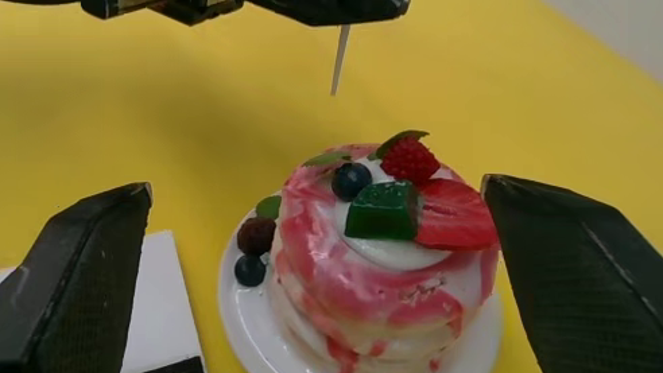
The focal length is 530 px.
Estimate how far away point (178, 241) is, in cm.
25.5
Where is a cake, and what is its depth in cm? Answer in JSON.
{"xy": [380, 240], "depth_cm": 17.6}
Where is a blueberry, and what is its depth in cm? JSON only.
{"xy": [351, 179], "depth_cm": 18.5}
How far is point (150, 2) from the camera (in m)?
0.18
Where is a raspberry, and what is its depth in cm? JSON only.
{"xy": [407, 162], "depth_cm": 18.7}
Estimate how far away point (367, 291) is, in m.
0.17
